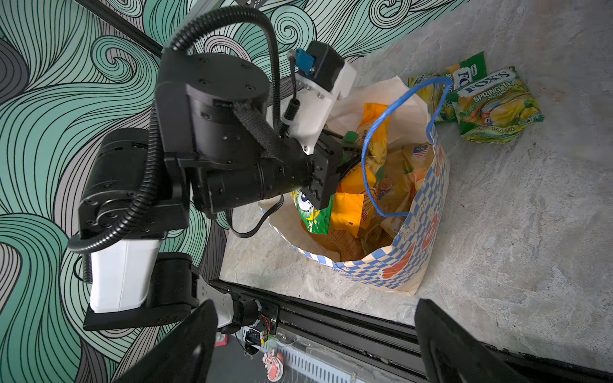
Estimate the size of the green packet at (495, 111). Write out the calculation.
Physical size ≈ 12.7 cm
Opposite edges: (480, 80), (510, 141)
Size in the image = √((510 − 480)² + (141 − 80)²) = 68 px
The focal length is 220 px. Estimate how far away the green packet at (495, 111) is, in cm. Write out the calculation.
Distance from the camera = focal length × physical size / size in the image = 220 × 12.7 / 68 = 41.1 cm
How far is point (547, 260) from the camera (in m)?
0.332
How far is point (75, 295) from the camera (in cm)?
58.6
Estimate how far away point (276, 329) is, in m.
0.598
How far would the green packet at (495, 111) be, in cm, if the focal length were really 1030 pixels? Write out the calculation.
Distance from the camera = focal length × physical size / size in the image = 1030 × 12.7 / 68 = 192.4 cm
